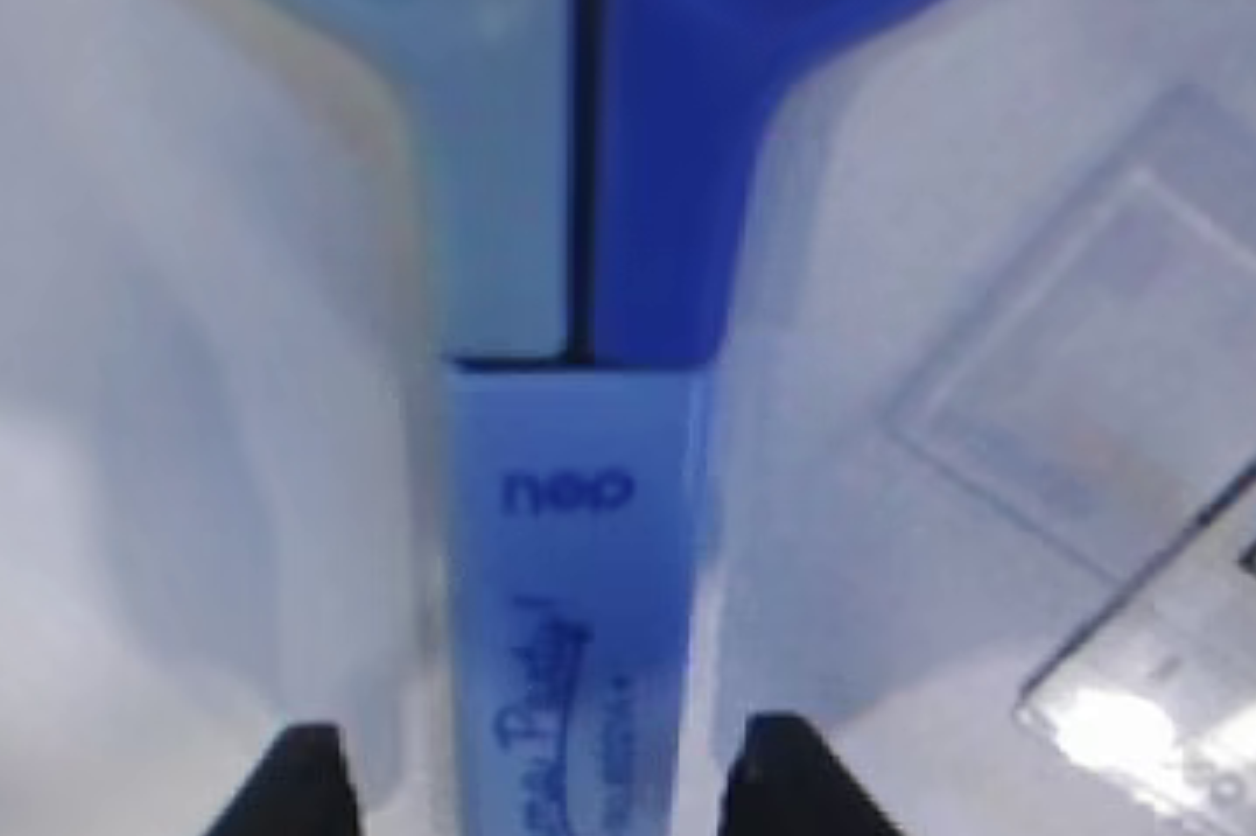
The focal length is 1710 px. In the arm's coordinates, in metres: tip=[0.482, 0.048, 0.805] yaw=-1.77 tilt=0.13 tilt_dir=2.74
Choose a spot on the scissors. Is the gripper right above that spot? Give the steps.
Scissors: pixel (589, 71)
Going straight down, the gripper lands at: (529, 756)
Error right in the picture ≈ 0.002 m
Error up in the picture ≈ 0.049 m
Picture right, in the arm's axes = (cos(yaw), sin(yaw)) = (cos(-1.77), sin(-1.77)) = (-0.198, -0.980)
Picture up, in the arm's axes = (-sin(yaw), cos(yaw)) = (0.980, -0.198)
Move = error right · picture right + error up · picture up = 0.002 · (-0.198, -0.980) + 0.049 · (0.980, -0.198) = (0.048, -0.012) m
Goal = tip + move = (0.482, 0.048) + (0.048, -0.012) = (0.530, 0.036) m
Distance to move = √(0.048² + (-0.012)²) = 0.049 m
Lined up (within 0.02 m)? 0.049 ≥ 0.02, so no
